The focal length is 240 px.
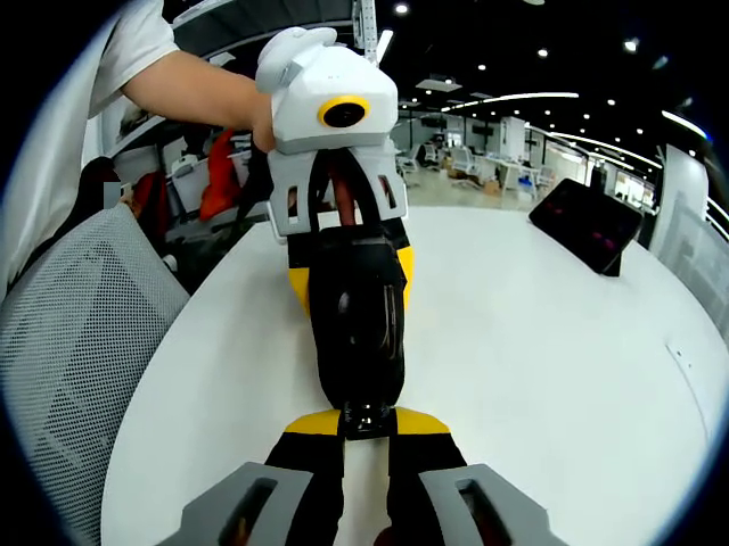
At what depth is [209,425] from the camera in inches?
4.56

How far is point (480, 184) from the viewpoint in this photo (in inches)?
143.61

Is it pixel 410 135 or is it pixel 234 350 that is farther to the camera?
pixel 410 135

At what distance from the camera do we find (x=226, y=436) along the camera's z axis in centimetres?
11.2

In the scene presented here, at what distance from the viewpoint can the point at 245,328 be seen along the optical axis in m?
0.199

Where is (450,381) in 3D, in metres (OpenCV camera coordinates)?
(0.055, 0.062, 0.147)

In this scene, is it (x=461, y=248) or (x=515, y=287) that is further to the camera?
(x=461, y=248)

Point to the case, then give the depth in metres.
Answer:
[355,313], 0.110 metres

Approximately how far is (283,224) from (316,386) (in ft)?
0.368

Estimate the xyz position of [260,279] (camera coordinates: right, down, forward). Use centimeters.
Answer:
(-12.9, -1.2, 26.8)

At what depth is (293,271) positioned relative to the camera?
6.34 inches

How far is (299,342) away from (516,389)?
167 millimetres

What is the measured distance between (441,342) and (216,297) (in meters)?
0.242

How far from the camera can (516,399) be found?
0.411 feet

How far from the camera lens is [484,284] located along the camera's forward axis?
0.235 m

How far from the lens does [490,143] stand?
4.322 m

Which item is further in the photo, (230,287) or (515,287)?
(230,287)

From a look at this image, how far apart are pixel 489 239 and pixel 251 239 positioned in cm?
39.9
